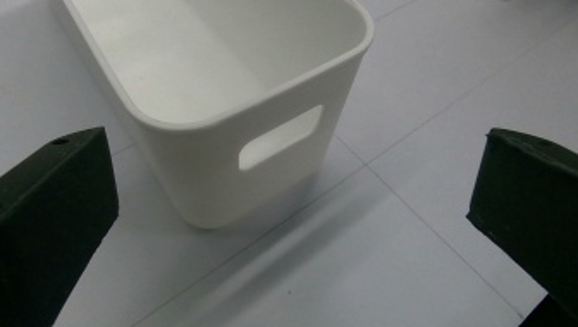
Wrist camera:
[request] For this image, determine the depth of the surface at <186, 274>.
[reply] Around 179 mm.
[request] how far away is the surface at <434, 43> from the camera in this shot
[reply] The depth is 289 mm.
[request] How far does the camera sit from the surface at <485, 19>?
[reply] Roughly 309 mm from the viewpoint.
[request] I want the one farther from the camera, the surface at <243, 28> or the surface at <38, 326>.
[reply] The surface at <243, 28>, I'd say.
